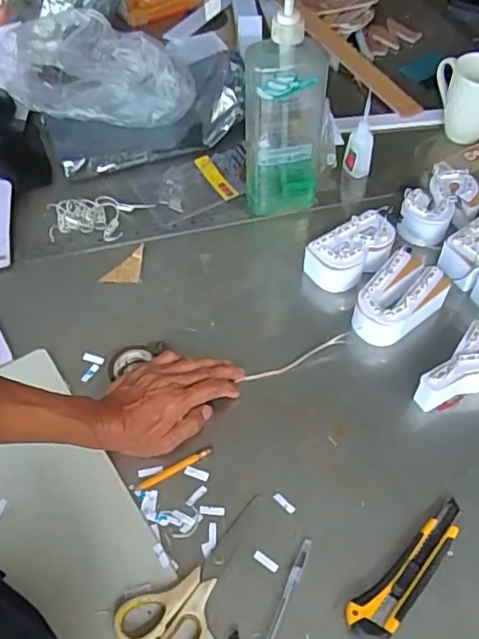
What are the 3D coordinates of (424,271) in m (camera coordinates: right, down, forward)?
(0.217, -0.053, 0.680)

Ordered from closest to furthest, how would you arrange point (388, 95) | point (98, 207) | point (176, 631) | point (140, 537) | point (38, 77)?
1. point (176, 631)
2. point (140, 537)
3. point (98, 207)
4. point (38, 77)
5. point (388, 95)

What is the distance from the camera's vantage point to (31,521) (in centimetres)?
55.5

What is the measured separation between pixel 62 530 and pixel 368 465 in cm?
31.2

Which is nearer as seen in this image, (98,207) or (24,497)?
(24,497)

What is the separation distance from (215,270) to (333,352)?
18.8cm

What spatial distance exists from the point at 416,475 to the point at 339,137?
1.726ft

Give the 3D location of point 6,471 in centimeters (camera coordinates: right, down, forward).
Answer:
(-24.0, 15.9, 59.0)

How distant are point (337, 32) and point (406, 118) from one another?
0.844 ft

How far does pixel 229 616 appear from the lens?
0.495 meters

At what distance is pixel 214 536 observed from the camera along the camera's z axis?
1.784 feet

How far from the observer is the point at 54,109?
863 millimetres

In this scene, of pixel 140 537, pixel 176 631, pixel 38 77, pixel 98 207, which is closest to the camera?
pixel 176 631

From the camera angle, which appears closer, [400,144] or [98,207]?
[98,207]

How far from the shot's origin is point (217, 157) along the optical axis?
86.9 cm

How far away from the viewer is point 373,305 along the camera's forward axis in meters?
0.662

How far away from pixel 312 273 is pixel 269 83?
22.0cm

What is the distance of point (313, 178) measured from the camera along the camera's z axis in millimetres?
788

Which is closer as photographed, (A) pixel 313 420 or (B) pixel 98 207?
(A) pixel 313 420

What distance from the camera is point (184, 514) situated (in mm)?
556

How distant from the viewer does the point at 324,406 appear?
63.5 centimetres

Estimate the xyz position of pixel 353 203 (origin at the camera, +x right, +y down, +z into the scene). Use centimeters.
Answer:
(16.1, -15.9, 82.5)

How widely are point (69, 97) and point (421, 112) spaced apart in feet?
1.751
